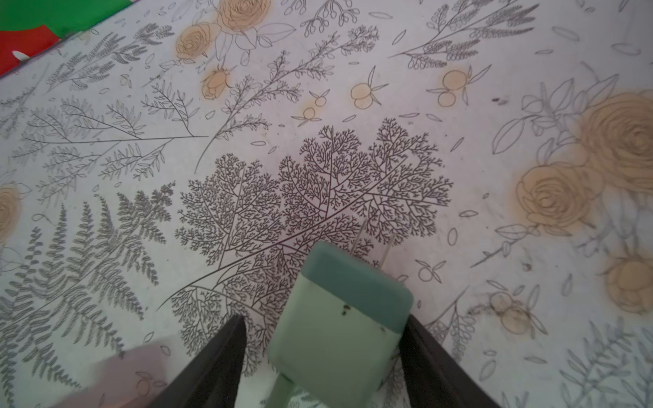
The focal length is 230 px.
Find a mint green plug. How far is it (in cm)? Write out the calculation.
Pixel: (338, 318)
Endpoints: (280, 318), (392, 365)
Span in pixels = √((392 - 280)² + (365 - 318)²) = 121 px
Physical span ≈ 4.4 cm
Depth = focal length × physical span / span in pixels = 230 × 4.4 / 121 = 8.4 cm
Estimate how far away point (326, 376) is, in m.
0.081
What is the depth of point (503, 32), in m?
0.121
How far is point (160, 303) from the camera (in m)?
0.124
